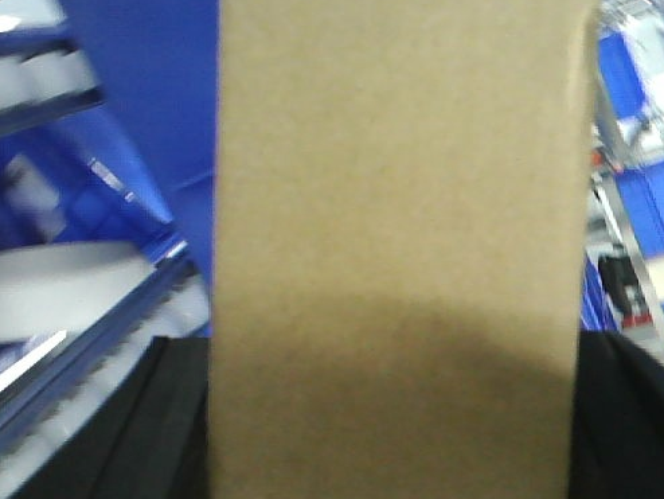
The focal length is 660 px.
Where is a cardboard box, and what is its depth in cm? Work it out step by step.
Position in the image: (405, 206)
Endpoints: (218, 213), (583, 224)
Apparent size = √((583 - 218)² + (224 - 213)²) = 365 px
True size ≈ 4.8 cm
Depth = focal length × true size / apparent size = 660 × 4.8 / 365 = 8.7 cm
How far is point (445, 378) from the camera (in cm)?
8.7
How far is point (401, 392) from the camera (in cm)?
8.7
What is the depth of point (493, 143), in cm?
8.6
